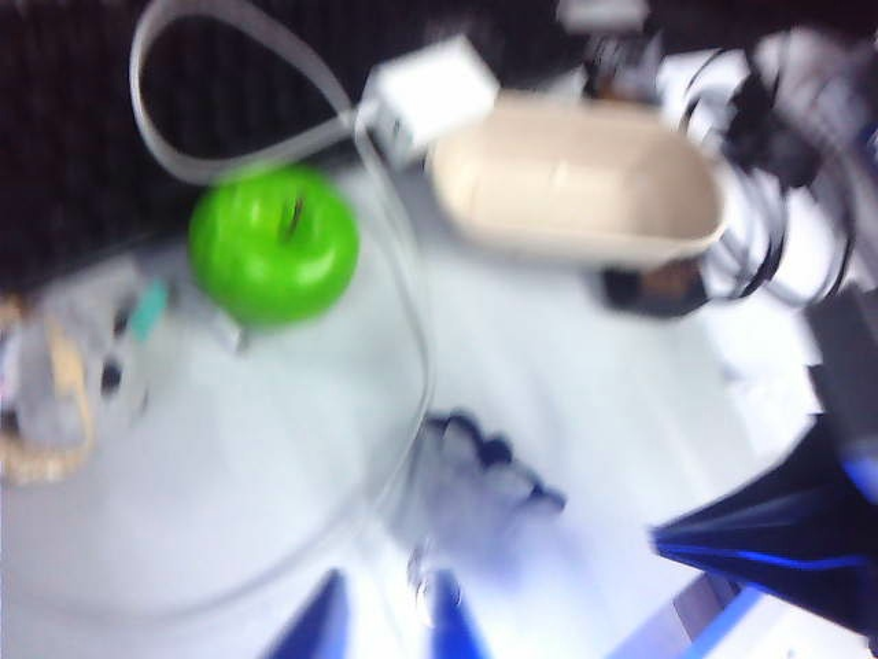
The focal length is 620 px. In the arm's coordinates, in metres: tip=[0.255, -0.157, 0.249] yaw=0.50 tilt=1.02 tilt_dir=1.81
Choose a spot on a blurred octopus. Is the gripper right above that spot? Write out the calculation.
Blurred octopus: pixel (475, 479)
Spot straight below the gripper: (227, 619)
Gap right in the picture ≈ 0.125 m
Gap up in the picture ≈ 0.078 m
Picture right, in the arm's axes = (cos(yaw), sin(yaw)) = (cos(0.50), sin(0.50)) = (0.878, 0.479)
Picture up, in the arm's axes = (-sin(yaw), cos(yaw)) = (-0.479, 0.878)
Move = gap right × picture right + gap up × picture up = 0.125 × (0.878, 0.479) + 0.078 × (-0.479, 0.878) = (0.072, 0.128) m
Target = tip + move = (0.255, -0.157) + (0.072, 0.128) = (0.327, -0.029) m
Distance to move = √(0.072² + 0.128²) = 0.147 m
Lined up (within 0.02 m)? 0.147 ≥ 0.02, so no
